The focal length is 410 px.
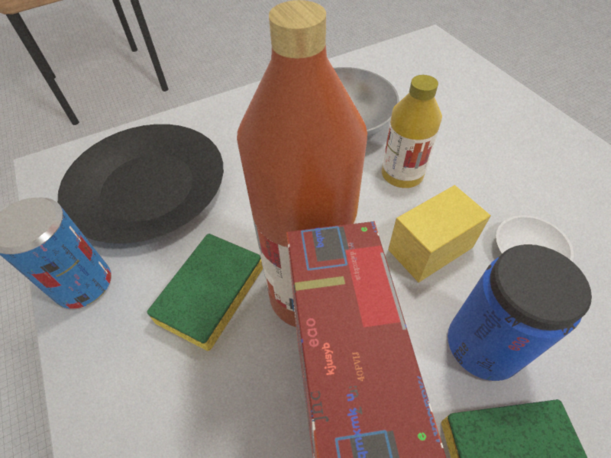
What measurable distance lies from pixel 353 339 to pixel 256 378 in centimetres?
22.2

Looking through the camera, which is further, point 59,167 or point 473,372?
point 59,167

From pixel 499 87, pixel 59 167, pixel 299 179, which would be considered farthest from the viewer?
pixel 499 87

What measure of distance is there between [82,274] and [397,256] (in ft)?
1.132

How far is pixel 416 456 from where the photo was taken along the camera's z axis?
18.4 cm

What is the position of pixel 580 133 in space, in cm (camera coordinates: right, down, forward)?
(41.3, -14.3, 60.8)

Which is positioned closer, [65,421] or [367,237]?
[367,237]

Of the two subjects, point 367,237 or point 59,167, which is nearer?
point 367,237

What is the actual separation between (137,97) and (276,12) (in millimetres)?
1706

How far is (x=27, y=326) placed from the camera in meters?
1.107

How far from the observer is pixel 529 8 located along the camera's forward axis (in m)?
2.079

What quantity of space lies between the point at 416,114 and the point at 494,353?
10.53 inches

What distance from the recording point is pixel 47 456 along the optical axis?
3.014ft

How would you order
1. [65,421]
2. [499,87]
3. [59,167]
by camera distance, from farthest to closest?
[499,87]
[59,167]
[65,421]

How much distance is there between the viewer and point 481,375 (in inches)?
15.39

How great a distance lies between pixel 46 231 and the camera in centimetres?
36.8

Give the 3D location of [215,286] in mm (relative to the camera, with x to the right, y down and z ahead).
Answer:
(-97, 62, 436)

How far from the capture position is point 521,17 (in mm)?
2030

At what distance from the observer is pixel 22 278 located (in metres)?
1.196

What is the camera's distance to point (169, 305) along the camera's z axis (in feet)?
1.391

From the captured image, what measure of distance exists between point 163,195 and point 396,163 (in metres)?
0.313

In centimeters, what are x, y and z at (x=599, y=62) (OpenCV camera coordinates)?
(129.3, -73.5, 178.5)

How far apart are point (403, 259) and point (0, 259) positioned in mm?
1299
